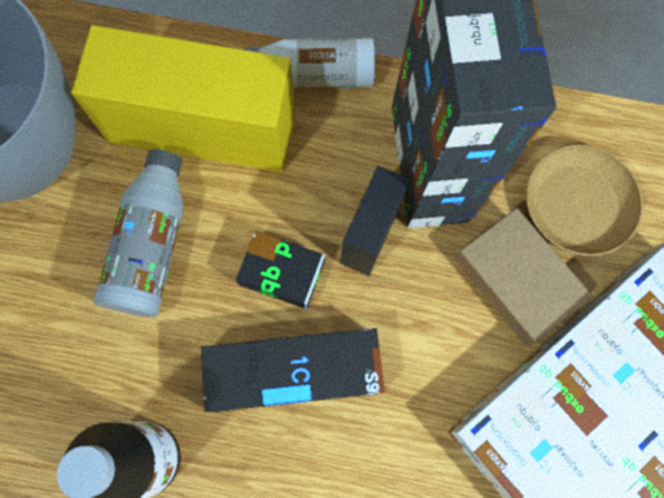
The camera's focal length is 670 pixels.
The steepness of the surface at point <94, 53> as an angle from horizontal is 0°.
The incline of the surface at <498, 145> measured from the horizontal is 90°.
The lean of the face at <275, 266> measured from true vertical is 90°.
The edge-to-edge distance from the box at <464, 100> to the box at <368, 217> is 0.5 centimetres.
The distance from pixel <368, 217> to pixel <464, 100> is 15.5 centimetres.
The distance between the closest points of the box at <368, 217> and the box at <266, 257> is 1.3 centimetres.
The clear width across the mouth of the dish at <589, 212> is 9.8 centimetres.
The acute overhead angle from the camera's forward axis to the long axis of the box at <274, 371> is 80°.
